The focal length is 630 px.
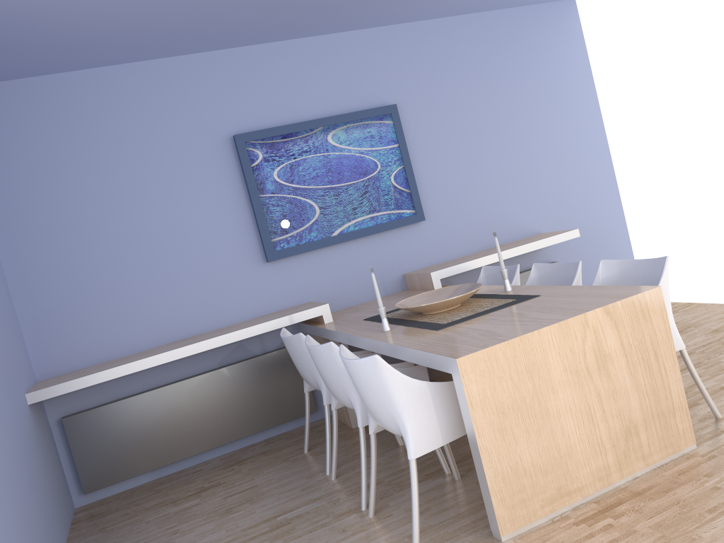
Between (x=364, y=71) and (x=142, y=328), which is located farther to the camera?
(x=364, y=71)

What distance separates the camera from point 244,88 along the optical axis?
4392mm

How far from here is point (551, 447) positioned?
2.43 metres

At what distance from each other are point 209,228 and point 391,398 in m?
2.35

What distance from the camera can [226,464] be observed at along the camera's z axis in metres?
4.06

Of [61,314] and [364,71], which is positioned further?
[364,71]

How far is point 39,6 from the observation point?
120 inches

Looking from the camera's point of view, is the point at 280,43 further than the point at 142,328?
Yes

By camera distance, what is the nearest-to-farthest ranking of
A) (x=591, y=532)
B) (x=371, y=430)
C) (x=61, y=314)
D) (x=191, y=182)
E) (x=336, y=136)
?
(x=591, y=532) < (x=371, y=430) < (x=61, y=314) < (x=191, y=182) < (x=336, y=136)

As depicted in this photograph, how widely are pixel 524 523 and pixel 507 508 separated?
0.32 ft

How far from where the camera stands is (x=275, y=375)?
4.34m

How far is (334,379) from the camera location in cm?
300

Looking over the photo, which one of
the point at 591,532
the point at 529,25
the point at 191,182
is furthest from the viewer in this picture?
the point at 529,25

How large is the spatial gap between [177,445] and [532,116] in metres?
3.73

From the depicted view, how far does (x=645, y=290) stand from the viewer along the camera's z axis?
2621 mm

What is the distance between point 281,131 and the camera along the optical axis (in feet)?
14.4

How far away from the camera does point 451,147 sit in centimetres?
494

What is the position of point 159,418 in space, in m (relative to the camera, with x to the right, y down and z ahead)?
(-1.32, 0.96, 4.08)

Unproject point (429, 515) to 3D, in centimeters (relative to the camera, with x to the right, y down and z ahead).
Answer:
(29, 105, 269)

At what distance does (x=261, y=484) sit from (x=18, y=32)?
276cm

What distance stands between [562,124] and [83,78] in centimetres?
371

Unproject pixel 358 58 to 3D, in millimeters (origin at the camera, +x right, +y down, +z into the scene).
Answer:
(-24, -1594, 4689)

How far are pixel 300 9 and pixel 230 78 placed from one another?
72cm
